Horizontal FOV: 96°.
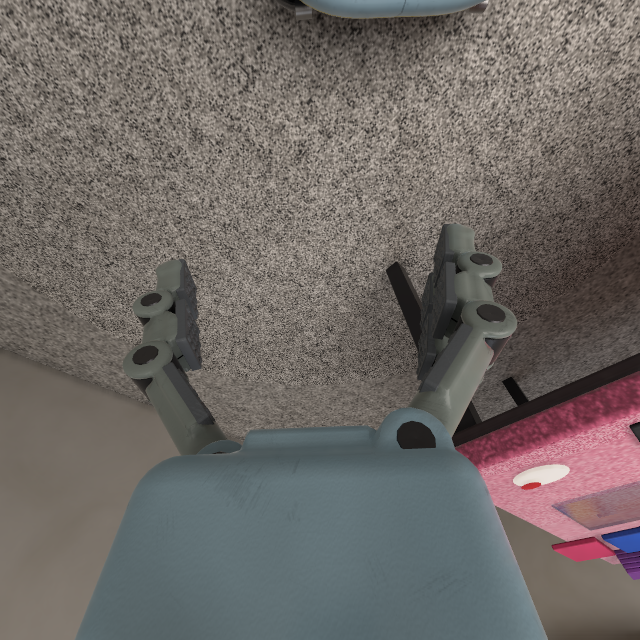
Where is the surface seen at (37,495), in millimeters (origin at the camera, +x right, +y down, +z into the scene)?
(-1094, 680, 1112)

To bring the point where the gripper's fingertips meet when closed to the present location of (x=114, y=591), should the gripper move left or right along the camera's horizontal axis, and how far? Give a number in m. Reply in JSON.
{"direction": "left", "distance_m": 0.025}

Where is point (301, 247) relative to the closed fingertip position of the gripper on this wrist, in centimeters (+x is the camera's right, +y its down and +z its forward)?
(-6.2, -23.3, 87.9)

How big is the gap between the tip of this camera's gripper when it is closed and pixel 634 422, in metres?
0.53

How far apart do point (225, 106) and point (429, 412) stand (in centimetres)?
95.2

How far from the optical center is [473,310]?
8.6 cm

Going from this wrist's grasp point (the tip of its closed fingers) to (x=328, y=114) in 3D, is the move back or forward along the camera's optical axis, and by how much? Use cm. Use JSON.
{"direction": "forward", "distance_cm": 63.5}

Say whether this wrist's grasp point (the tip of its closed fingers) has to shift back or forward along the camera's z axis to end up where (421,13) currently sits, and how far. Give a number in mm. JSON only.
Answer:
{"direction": "forward", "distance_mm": 363}

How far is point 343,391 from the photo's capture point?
1.56m

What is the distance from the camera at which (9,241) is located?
0.98m

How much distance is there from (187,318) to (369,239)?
970 mm

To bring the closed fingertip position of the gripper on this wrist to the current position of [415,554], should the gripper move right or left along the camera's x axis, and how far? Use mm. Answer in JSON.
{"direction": "right", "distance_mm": 19}

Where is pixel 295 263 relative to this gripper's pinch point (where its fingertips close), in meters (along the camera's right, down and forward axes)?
(-0.086, -0.184, 0.919)

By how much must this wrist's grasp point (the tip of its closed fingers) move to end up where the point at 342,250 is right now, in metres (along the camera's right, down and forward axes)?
(0.085, -0.225, 0.891)

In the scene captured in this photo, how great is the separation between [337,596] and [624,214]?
4.756 feet

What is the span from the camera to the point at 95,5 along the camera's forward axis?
0.64m

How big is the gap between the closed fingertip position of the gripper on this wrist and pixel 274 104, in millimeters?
834

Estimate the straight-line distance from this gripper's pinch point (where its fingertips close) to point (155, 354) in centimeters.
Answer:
7.9

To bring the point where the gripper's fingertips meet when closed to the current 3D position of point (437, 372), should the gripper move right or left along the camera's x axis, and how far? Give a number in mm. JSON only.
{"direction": "right", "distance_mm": 34}

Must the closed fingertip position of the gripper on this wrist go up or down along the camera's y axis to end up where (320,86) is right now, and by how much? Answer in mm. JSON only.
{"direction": "up", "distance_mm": 578}
